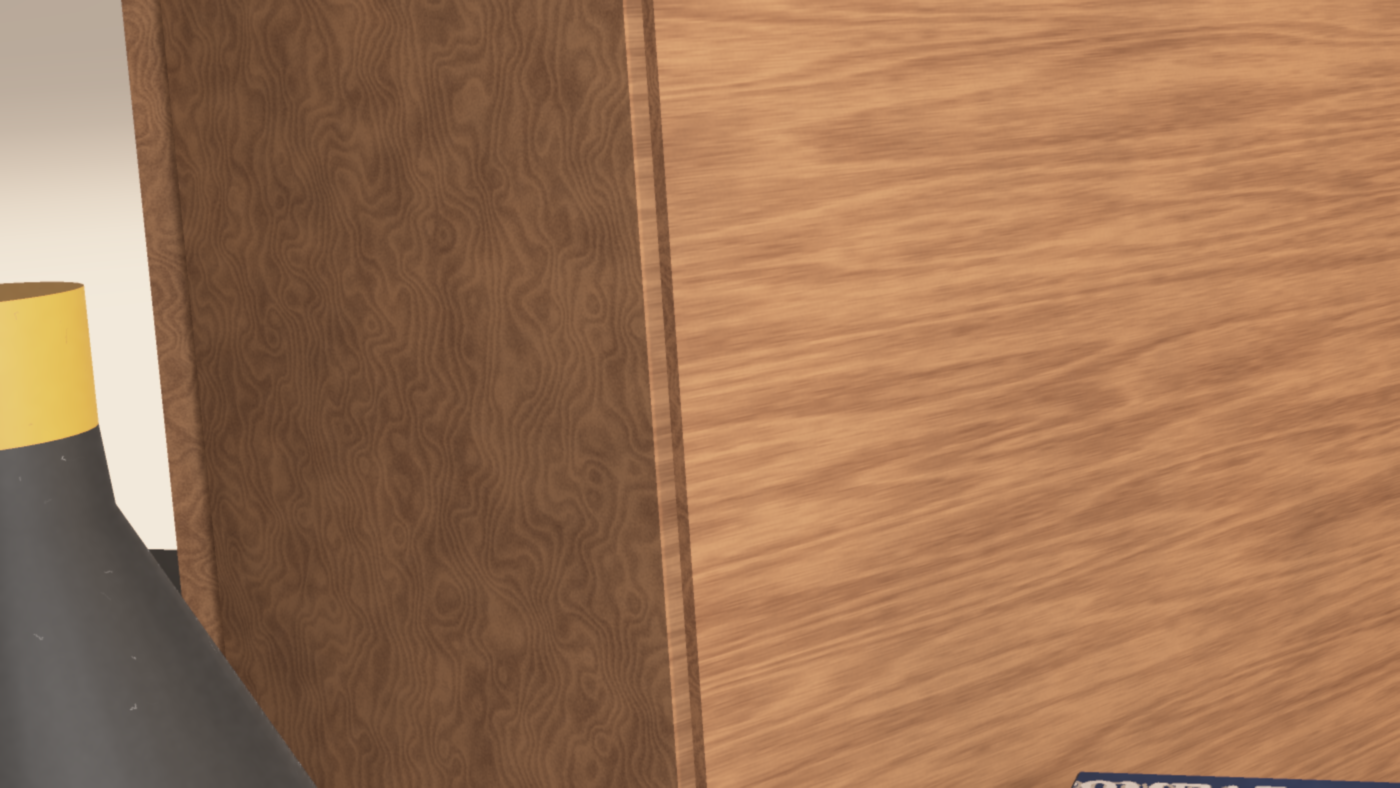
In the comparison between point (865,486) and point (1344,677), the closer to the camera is point (865,486).
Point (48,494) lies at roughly 25 cm from the camera.
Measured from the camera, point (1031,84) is 52 cm away.
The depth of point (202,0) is 56 cm.
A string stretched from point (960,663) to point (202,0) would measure 24 cm.
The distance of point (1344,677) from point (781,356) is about 24 cm.
